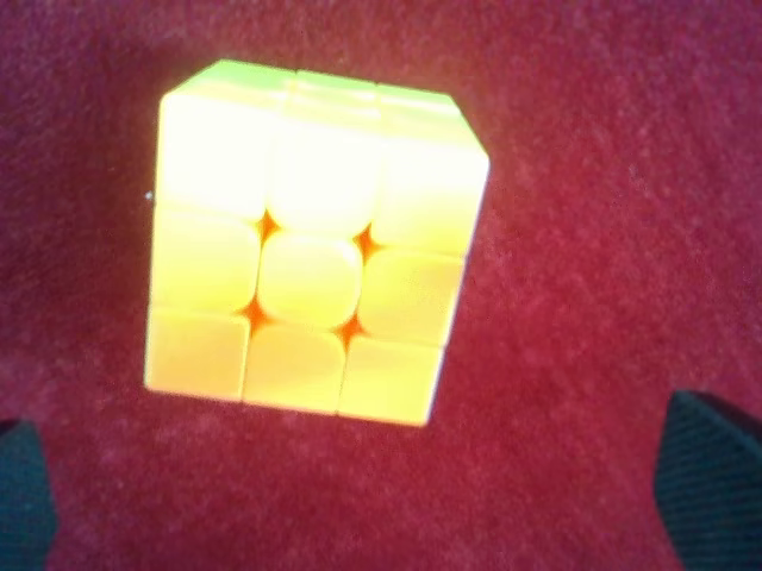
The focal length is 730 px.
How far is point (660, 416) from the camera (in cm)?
21.8
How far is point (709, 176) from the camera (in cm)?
18.8
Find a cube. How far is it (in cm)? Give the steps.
Location: (312, 238)
Endpoints: (154, 220), (464, 262)
Size in the image = sqrt((464 - 154)**2 + (262 - 220)**2) = 313 px
Actual size ~ 5.7 cm
Distance from the camera = focal length * actual size / size in the image = 730 * 5.7 / 313 = 13.3 cm
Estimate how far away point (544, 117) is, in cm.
18.1
